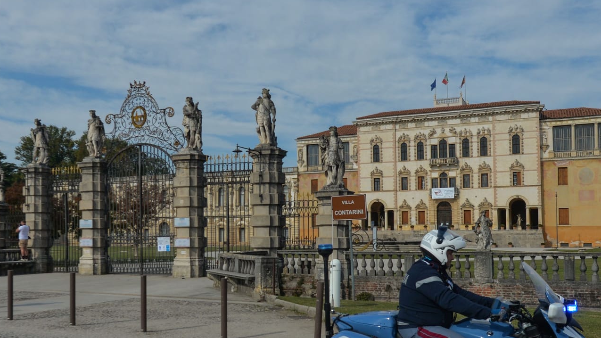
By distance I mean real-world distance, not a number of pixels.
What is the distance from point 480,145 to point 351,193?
4888 cm

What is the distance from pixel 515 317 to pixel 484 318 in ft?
0.76

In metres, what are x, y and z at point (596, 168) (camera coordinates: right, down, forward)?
(28.50, -0.07, 57.26)

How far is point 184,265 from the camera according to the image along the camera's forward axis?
1989 cm

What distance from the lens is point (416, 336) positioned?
15.5 ft

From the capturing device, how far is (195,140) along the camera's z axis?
2033 cm

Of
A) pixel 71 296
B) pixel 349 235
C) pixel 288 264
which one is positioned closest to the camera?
pixel 71 296

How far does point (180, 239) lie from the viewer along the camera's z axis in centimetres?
1993

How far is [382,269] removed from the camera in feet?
51.0

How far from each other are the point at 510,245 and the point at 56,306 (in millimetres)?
43794

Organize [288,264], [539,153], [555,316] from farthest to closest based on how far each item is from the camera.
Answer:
[539,153]
[288,264]
[555,316]

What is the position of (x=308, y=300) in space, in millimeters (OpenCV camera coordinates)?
(195, 3011, 13498)

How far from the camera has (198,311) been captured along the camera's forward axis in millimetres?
12426

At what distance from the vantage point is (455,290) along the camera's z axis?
15.9 feet

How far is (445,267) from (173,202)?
57.8ft

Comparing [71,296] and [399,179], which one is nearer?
[71,296]

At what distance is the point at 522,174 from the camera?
59.0 meters

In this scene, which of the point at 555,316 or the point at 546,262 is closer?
the point at 555,316

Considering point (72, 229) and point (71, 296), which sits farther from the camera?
point (72, 229)

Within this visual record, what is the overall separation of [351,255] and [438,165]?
49.8 metres

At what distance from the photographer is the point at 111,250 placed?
88.7 feet

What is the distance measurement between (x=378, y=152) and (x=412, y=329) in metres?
59.9

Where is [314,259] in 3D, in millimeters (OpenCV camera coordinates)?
(370, 2454, 15993)
